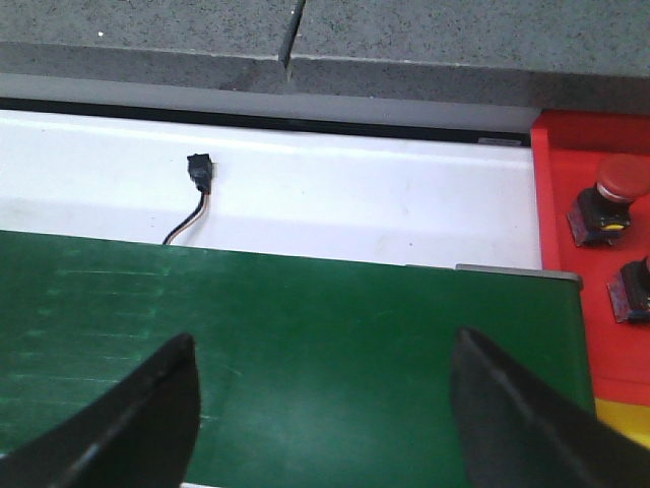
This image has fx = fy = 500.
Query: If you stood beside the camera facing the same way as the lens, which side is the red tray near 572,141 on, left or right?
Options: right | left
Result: right
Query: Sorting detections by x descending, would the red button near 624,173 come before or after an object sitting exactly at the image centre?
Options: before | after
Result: before
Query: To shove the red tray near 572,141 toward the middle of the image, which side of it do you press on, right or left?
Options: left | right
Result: right
